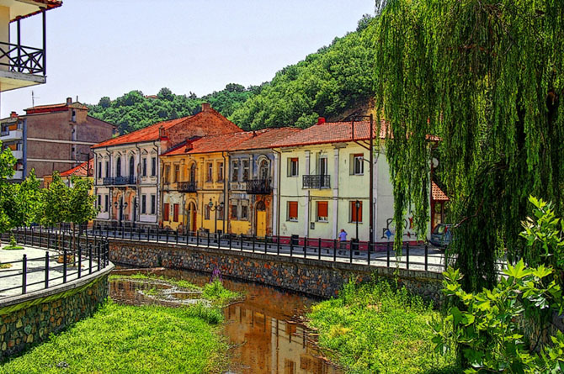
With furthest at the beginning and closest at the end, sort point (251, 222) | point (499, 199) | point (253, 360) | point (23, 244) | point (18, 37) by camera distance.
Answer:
point (251, 222)
point (23, 244)
point (18, 37)
point (253, 360)
point (499, 199)

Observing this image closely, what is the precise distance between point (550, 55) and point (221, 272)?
23425 millimetres

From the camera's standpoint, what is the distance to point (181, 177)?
145ft

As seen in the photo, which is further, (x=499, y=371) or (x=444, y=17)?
(x=444, y=17)

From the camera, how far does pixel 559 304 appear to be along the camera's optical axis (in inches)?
220

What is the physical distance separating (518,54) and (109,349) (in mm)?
11096

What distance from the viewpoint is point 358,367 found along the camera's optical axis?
1468 cm

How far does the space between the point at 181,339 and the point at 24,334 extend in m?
4.26

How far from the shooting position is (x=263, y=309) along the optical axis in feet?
73.7

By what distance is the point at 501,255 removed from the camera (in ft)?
36.0

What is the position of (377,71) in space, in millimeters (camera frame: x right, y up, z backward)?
(1997, 2410, -12445)

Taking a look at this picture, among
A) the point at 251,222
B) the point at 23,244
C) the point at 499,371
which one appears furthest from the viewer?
the point at 251,222

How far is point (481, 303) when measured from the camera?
230 inches

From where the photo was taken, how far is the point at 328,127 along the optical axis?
35.3m

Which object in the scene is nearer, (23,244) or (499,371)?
(499,371)

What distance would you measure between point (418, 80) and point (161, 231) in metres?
32.4

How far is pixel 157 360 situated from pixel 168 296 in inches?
423

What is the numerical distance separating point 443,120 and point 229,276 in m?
20.8

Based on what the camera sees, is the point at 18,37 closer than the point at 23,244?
Yes

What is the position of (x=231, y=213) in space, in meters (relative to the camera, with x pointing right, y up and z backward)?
(-3.32, -1.79, -39.53)

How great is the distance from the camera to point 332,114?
74000 millimetres

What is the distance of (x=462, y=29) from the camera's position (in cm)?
1083

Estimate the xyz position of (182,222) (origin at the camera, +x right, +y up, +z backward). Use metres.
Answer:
(-7.37, -2.61, -44.03)
